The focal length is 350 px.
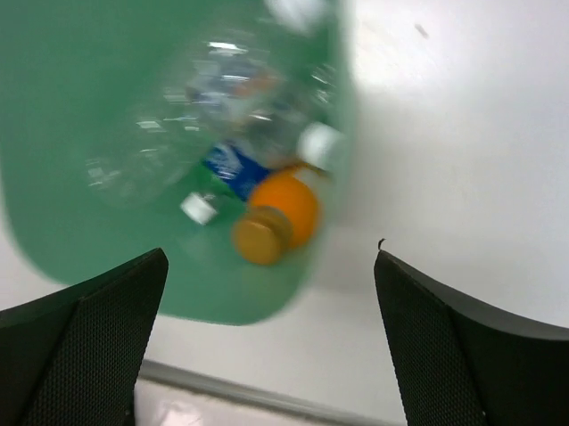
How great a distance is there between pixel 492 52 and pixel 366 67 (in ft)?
0.411

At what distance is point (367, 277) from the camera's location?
0.429 metres

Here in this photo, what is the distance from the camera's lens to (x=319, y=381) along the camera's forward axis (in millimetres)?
473

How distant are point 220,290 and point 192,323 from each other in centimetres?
31.2

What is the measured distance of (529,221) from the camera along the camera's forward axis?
370 millimetres

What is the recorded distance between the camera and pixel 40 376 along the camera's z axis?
2.91 inches

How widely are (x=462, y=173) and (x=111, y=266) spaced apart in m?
0.354

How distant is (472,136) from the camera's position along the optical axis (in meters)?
0.370

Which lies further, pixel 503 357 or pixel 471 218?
pixel 471 218

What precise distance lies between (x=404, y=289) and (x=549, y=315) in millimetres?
381

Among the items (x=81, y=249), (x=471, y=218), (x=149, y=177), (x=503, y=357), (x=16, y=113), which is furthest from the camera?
(x=471, y=218)

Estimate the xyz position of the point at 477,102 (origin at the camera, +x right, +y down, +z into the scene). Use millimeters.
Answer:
(202, -116, 363)

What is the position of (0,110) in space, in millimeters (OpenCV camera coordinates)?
(-170, -61, 208)

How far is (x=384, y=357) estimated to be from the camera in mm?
442

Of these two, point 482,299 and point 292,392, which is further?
point 292,392

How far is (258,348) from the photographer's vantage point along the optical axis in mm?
489

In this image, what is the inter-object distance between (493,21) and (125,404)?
43.2cm

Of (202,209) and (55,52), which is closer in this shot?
(55,52)

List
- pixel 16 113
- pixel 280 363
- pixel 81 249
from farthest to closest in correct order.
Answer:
1. pixel 280 363
2. pixel 81 249
3. pixel 16 113

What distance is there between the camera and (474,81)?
0.360 m

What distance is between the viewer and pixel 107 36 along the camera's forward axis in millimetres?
252

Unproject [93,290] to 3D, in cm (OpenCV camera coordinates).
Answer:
(-5.4, 2.2, 9.7)

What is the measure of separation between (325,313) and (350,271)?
0.068 m
